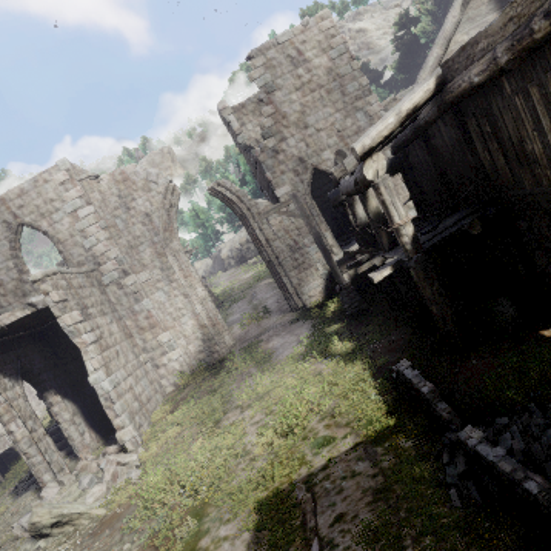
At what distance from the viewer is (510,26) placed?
24.1ft

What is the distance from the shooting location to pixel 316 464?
9364 millimetres

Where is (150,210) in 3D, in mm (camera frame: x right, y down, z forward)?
(-5400, -2838, 21737)

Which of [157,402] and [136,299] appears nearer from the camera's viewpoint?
[157,402]

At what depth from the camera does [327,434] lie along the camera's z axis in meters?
10.2

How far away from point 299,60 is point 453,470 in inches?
760

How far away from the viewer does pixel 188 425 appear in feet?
51.3

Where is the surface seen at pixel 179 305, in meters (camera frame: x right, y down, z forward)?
(-4.17, 1.32, 21.79)

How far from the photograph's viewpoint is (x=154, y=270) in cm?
2176

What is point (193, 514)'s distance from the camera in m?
10.3

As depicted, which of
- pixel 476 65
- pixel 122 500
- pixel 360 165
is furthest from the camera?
pixel 122 500

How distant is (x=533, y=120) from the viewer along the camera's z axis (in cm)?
790

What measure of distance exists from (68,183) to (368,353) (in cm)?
1505

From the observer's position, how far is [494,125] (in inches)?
358

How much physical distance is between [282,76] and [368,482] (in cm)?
1851

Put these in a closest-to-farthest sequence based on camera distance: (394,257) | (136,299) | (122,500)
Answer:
(394,257) → (122,500) → (136,299)

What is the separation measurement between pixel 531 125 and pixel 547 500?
586 cm

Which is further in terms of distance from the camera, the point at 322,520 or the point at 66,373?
the point at 66,373

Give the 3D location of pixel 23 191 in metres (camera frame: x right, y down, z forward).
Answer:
(-10.48, -3.51, 21.23)

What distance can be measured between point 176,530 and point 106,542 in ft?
8.85

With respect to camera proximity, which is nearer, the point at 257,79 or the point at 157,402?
the point at 157,402

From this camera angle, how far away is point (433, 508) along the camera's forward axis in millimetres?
6638

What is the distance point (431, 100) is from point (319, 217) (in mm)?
11157
